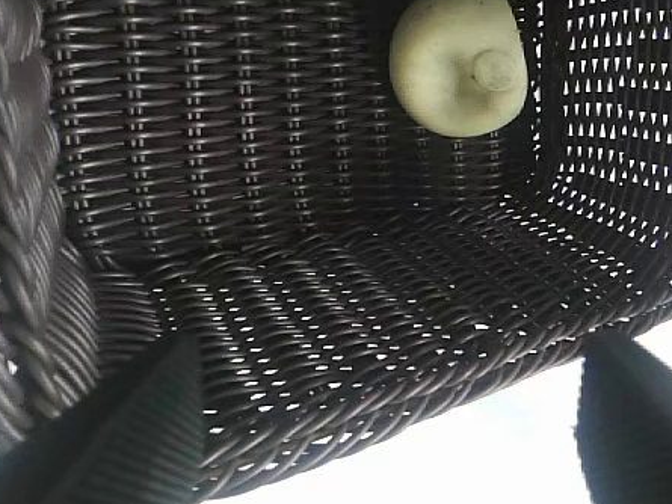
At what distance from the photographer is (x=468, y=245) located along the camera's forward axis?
32.1cm

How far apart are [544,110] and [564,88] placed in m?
0.015

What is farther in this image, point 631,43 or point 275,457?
point 631,43

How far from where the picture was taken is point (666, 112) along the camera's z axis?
0.312 m

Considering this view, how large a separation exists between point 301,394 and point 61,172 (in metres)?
0.108

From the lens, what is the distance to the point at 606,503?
11.4 cm

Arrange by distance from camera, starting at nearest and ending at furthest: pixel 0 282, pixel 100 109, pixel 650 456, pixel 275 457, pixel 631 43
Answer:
pixel 650 456 < pixel 0 282 < pixel 275 457 < pixel 100 109 < pixel 631 43

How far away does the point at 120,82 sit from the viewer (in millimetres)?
263

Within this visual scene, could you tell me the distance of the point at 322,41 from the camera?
0.977 feet

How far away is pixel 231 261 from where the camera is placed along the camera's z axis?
0.291m

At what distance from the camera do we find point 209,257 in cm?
29.0

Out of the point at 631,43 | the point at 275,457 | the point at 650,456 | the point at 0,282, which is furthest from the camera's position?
the point at 631,43

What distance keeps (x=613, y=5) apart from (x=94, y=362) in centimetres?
24.8

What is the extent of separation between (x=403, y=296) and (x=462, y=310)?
0.072ft

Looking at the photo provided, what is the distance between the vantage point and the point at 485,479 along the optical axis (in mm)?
455

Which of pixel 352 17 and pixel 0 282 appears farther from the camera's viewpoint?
pixel 352 17

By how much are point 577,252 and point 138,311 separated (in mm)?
180

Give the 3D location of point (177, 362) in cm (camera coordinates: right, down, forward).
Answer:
(-2.0, 1.4, 10.3)

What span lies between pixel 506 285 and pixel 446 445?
0.163m

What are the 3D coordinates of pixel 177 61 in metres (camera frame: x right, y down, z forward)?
(-0.055, -0.066, 0.271)

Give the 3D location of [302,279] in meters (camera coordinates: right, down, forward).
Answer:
(-0.012, 0.010, 0.286)

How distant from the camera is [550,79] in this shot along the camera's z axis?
0.350 m

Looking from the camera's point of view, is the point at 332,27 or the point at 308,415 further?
the point at 332,27
